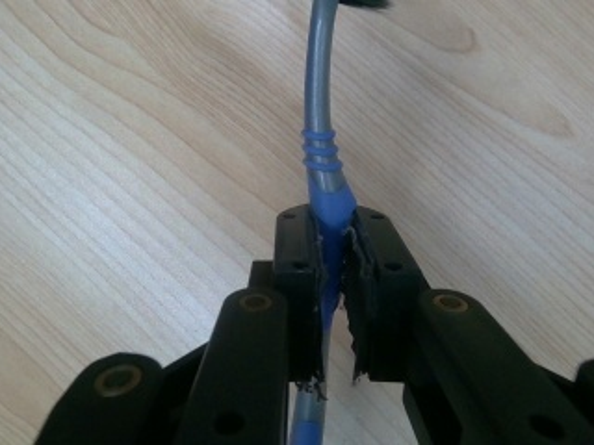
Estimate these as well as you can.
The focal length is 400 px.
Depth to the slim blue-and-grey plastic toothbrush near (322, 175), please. About 9.6 cm.
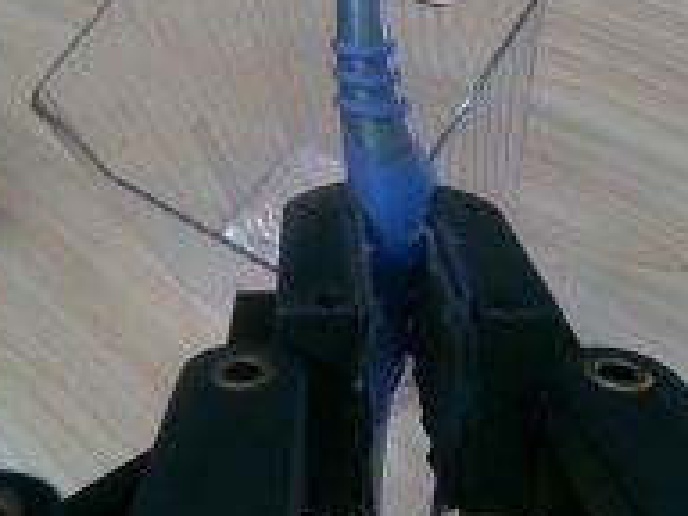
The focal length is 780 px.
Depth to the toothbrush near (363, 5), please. About 9.4 cm.
